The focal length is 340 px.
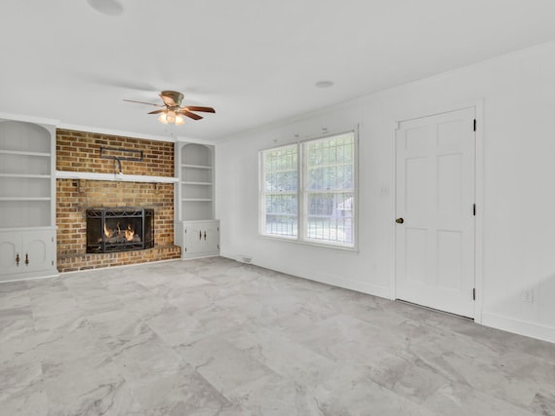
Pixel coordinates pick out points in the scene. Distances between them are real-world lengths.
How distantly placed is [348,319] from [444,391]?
131 centimetres

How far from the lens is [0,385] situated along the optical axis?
86.4 inches

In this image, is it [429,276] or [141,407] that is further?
[429,276]

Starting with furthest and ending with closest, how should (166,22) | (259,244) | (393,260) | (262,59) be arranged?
(259,244) > (393,260) > (262,59) > (166,22)

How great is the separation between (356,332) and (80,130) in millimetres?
5433

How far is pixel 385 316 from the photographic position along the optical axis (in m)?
3.43

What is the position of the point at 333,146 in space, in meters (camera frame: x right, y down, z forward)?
(0.77, -0.85, 4.74)

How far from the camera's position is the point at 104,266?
5908 millimetres

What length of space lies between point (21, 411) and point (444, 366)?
8.63 feet

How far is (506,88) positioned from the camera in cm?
306

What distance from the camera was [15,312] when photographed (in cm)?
363

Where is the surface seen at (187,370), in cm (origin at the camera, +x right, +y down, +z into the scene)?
(-62, 112, 237)

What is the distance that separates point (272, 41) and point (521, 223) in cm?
264

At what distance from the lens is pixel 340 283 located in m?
4.56

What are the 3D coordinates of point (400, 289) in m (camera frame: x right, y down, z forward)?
(1.40, 0.93, 3.90)

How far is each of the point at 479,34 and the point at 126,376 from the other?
3.60 metres

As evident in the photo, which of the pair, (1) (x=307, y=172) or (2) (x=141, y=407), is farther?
(1) (x=307, y=172)

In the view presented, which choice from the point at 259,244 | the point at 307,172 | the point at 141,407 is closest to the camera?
the point at 141,407

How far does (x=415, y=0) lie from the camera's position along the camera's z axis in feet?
7.32

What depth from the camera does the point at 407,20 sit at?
2478 millimetres

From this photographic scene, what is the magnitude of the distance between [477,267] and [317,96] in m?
2.59

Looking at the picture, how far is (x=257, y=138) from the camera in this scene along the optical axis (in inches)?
238

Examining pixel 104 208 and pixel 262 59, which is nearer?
pixel 262 59
